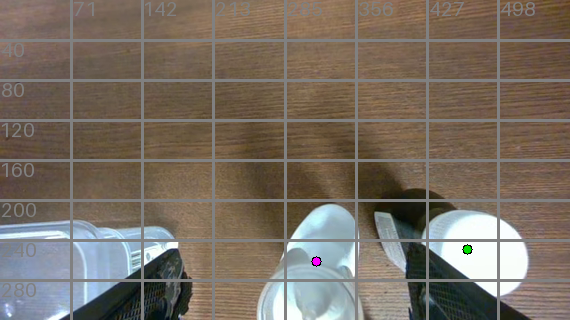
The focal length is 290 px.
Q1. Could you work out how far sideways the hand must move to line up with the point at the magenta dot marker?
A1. right: 0.011 metres

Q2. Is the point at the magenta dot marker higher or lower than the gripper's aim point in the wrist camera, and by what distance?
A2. up: 0.005 metres

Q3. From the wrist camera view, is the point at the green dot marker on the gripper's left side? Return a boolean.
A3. false

